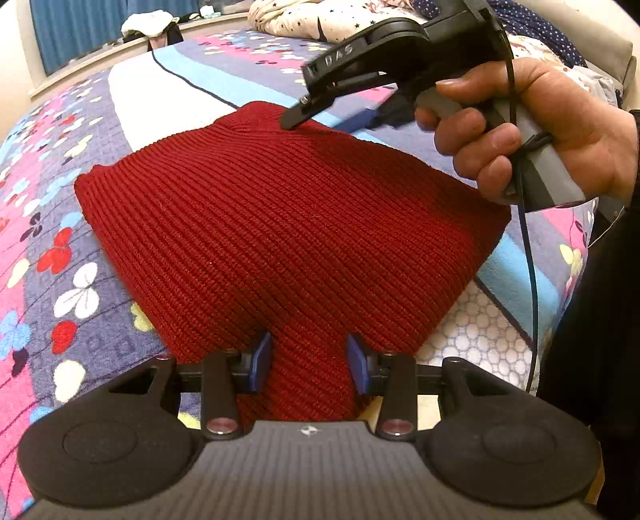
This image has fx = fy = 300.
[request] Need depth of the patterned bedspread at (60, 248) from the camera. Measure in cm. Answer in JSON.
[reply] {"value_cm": 26.3}
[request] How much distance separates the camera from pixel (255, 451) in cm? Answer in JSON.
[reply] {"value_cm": 5.1}
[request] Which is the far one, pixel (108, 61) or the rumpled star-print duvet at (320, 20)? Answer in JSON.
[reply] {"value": "pixel (108, 61)"}
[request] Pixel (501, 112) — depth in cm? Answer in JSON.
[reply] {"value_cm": 14.5}
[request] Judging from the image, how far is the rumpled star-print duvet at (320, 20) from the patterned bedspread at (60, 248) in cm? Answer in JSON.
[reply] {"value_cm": 106.4}
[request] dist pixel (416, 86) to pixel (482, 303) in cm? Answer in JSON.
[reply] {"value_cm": 19.0}
